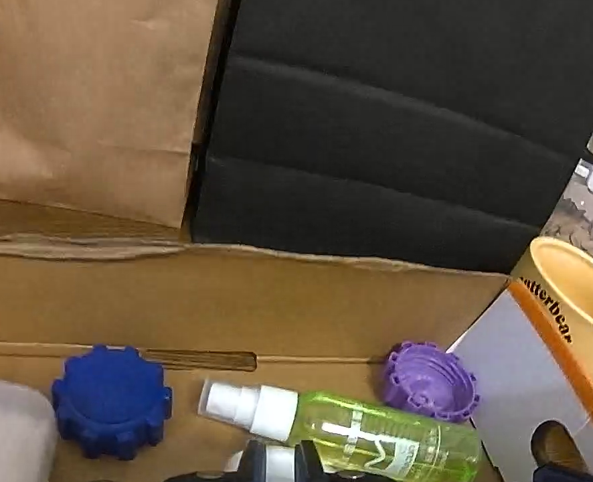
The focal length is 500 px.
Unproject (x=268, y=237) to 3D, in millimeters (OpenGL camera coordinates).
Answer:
(-18, 3, -332)

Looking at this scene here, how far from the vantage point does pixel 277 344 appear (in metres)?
0.248

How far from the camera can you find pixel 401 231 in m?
0.342

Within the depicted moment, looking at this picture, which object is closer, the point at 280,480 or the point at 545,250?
the point at 280,480

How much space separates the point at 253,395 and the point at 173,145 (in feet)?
0.579

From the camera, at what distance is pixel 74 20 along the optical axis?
27.0 centimetres

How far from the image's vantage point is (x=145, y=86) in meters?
0.292

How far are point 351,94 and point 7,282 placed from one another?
0.210m

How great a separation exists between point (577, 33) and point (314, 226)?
22.4 centimetres

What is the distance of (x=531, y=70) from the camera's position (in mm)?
285

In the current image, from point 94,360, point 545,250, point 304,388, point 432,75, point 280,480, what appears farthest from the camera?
point 545,250

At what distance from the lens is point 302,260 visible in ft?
0.728

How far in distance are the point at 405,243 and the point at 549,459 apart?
181 millimetres

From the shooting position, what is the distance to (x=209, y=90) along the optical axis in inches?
12.06

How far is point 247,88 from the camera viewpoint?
0.278 m

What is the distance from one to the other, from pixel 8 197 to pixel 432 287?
0.284 meters

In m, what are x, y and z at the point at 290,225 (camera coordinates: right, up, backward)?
(-0.004, 0.010, -0.330)

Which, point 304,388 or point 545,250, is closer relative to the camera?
point 304,388

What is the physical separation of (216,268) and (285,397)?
0.063 m

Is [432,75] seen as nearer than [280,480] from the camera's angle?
No

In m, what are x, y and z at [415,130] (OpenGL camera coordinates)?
(0.074, 0.070, -0.303)

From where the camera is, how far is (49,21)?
26.9cm

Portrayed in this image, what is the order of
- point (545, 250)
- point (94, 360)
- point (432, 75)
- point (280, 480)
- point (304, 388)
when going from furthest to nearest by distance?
point (545, 250) > point (432, 75) > point (304, 388) > point (94, 360) > point (280, 480)
